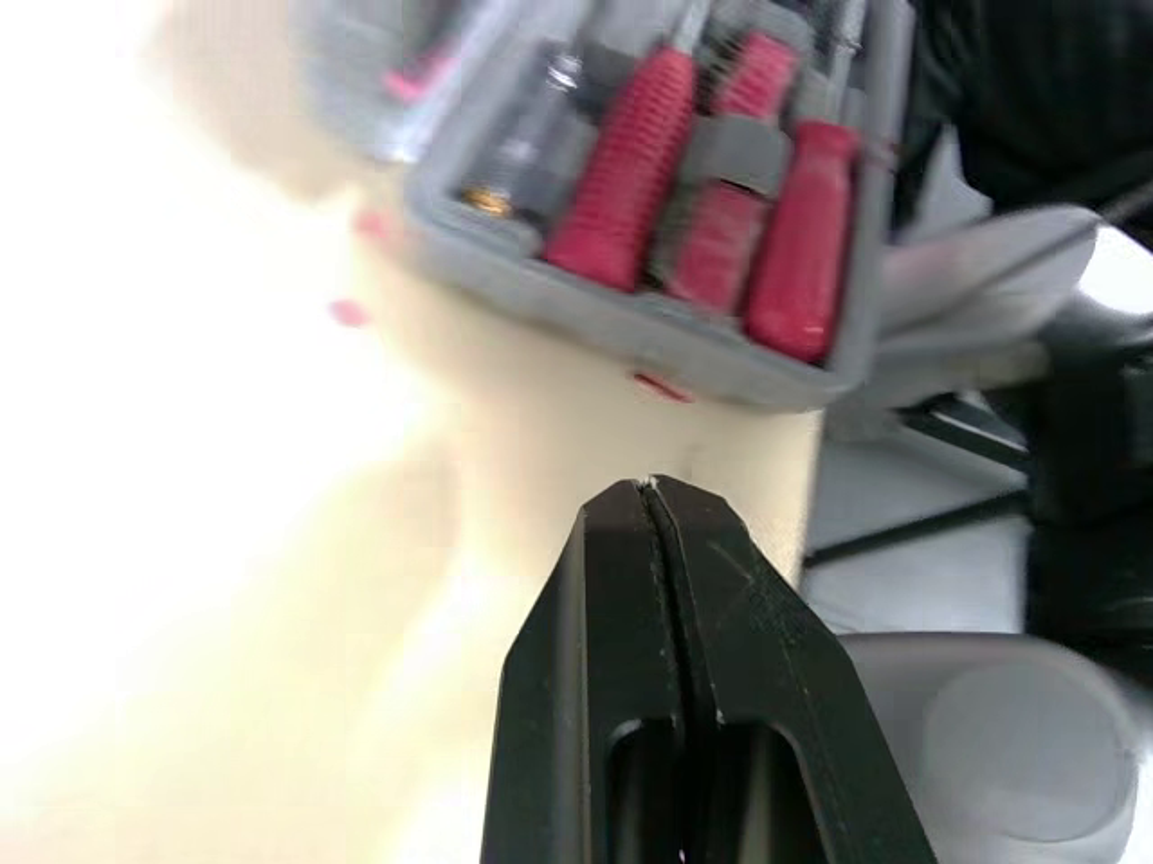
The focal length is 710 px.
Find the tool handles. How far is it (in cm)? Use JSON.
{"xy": [631, 171], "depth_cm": 17.9}
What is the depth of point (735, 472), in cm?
16.3
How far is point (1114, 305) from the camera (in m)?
0.321
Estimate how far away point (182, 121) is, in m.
0.165
